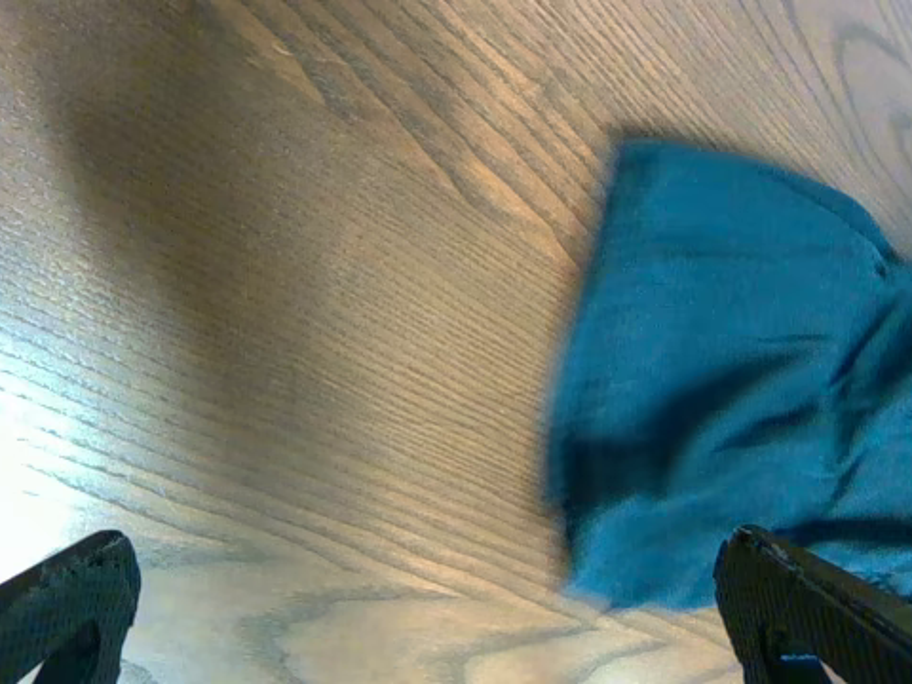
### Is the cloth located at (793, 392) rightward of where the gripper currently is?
Yes.

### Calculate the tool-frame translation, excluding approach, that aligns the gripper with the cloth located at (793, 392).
Right by 9.8 in / down by 5.6 in.

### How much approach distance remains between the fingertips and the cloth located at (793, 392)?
11.4 in.

